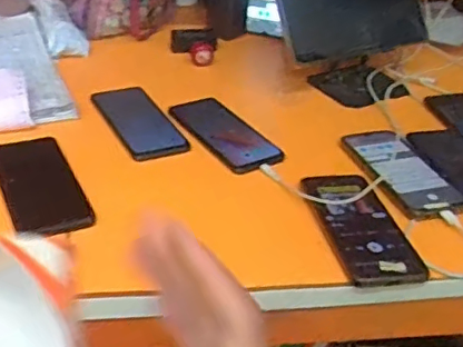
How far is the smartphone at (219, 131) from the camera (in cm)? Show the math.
Opposite edges: (169, 110), (283, 158)
Real size across the line of sight ≈ 15.7 cm
Size in pixels = √((283 - 169)² + (158 - 110)²) = 124 px
Focal length ≈ 630 px
Distance from the camera = focal length · real size / size in pixels = 630 · 15.7 / 124 = 79.8 cm
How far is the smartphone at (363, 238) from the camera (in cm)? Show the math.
Opposite edges: (322, 176), (398, 284)
Real size across the line of sight ≈ 13.8 cm
Size in pixels = √((398 - 322)² + (284 - 176)²) = 132 px
Distance from the camera = focal length · real size / size in pixels = 630 · 13.8 / 132 = 65.9 cm
